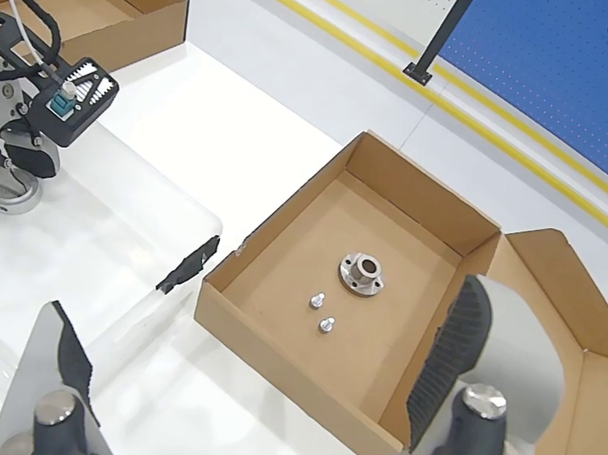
Measure the width of the flanged hub from the image. [cm] Reply in plain English.
=> roughly 4.8 cm
How far back from the lens is the flanged hub (cm)? Reply in plain English.
=> Looks like 43.3 cm.
